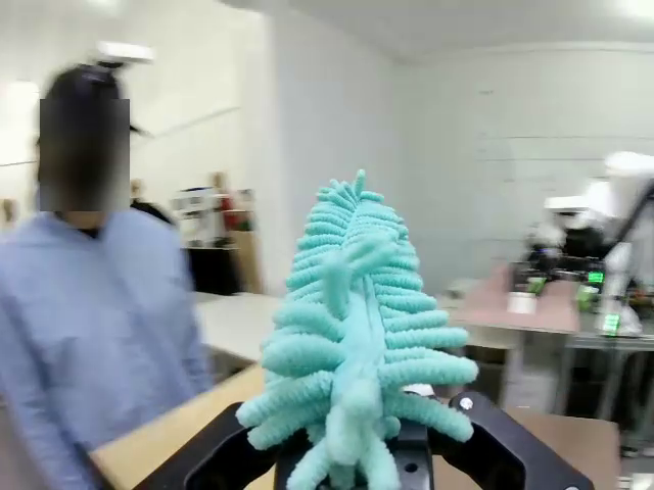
<question>Straight-line distance, the spot at (154, 189) to the spot at (108, 229), in metres?</question>
<answer>4.40 meters</answer>
<question>what depth is the spot at (154, 189) at
Measure in metres.</question>
<answer>4.50 meters</answer>
<question>In three-dimensional space, how far apart are the spot at (433, 289) and the spot at (554, 173), in metres?</question>
<answer>1.63 meters</answer>
<question>Determine whether the spot at (433, 289) is located at a distance greater than 8 meters from the camera.</question>
<answer>No</answer>
<question>In this picture, how far from the camera is the spot at (554, 173), in metres?</question>
<answer>2.72 meters</answer>
<question>Guess how far the spot at (620, 77) is from the lens. Measure in metres.</question>
<answer>2.14 meters</answer>
<question>Calculate the distance from the spot at (87, 116) to the spot at (386, 116). Measure in metres.</question>
<answer>2.88 meters</answer>
